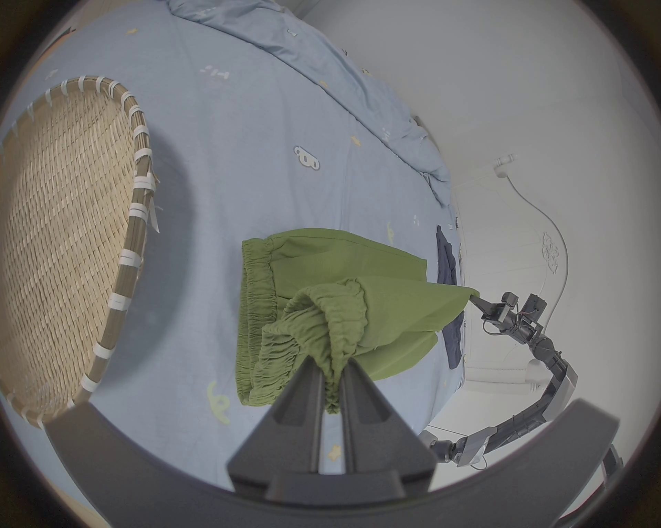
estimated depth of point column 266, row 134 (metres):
0.219
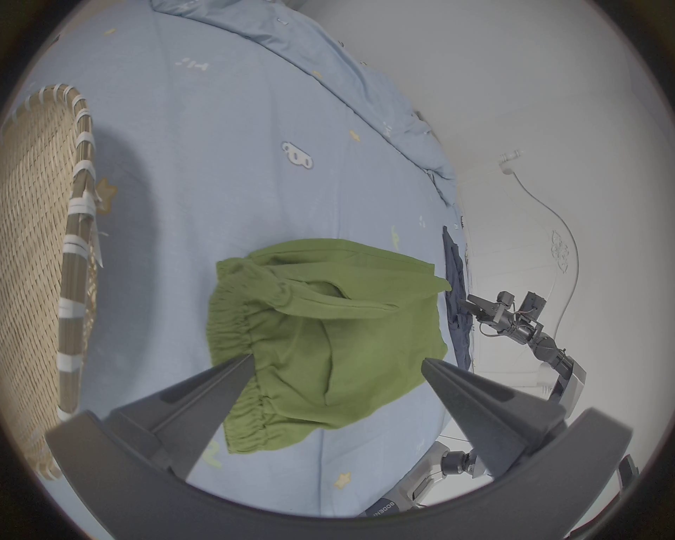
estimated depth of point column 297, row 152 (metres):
0.225
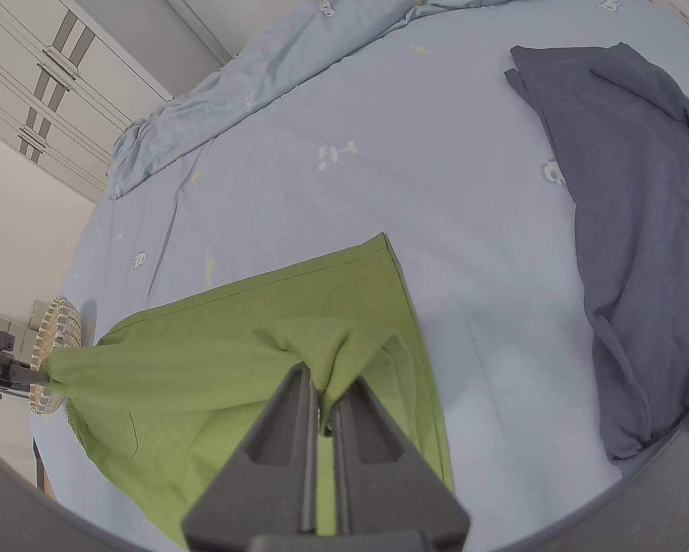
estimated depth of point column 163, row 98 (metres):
0.811
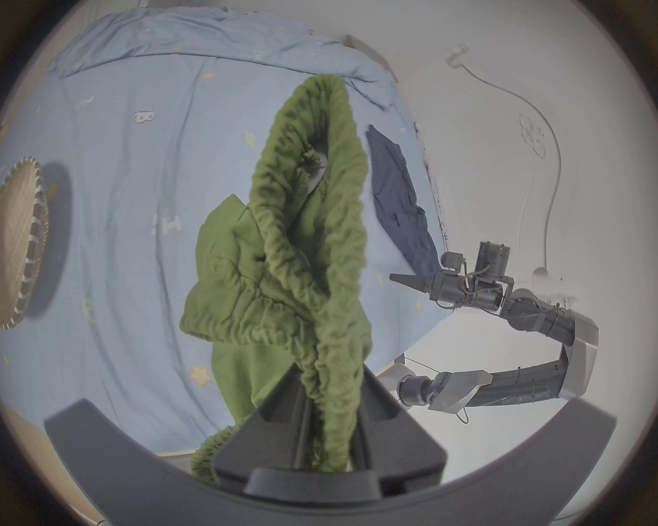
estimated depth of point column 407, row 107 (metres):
0.793
